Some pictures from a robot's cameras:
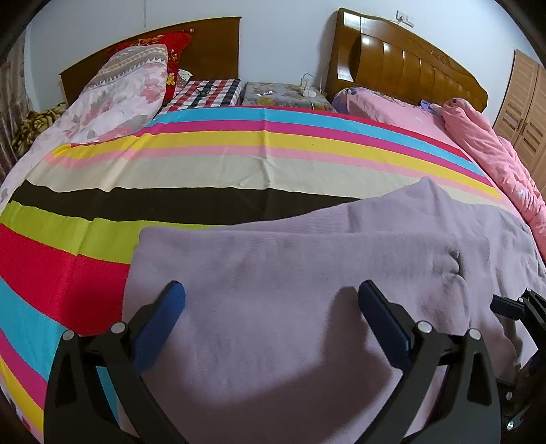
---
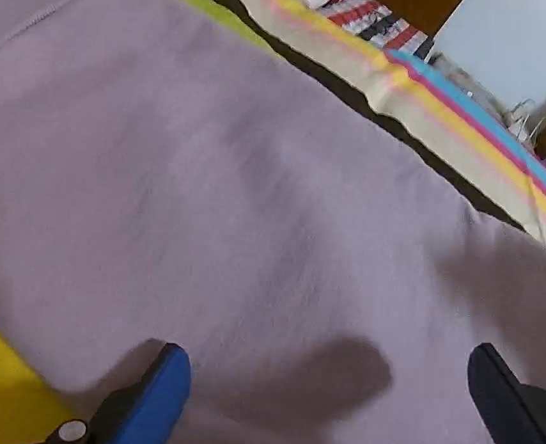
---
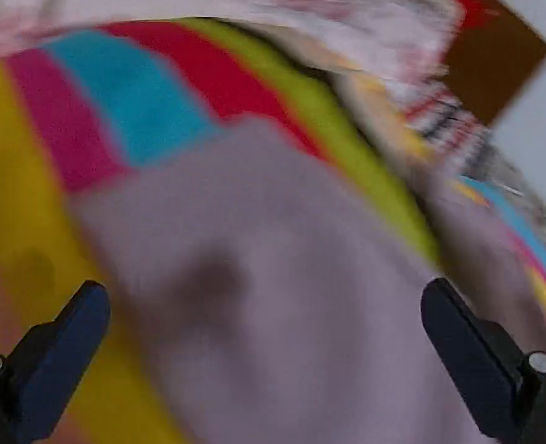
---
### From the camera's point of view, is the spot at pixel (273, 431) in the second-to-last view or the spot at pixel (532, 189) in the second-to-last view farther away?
The spot at pixel (532, 189) in the second-to-last view

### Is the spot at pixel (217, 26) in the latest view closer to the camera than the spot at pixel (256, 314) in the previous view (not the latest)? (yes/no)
No

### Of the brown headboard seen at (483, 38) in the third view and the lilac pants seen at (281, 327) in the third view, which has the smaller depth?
The lilac pants

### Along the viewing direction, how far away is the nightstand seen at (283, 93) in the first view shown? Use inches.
41 inches

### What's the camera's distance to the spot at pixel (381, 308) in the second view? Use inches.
6 inches

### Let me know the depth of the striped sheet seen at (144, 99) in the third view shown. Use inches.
9 inches

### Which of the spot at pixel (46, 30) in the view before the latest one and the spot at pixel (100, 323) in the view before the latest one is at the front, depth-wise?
The spot at pixel (100, 323) in the view before the latest one

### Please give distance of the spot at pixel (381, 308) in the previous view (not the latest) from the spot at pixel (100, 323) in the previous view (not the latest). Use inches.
4 inches

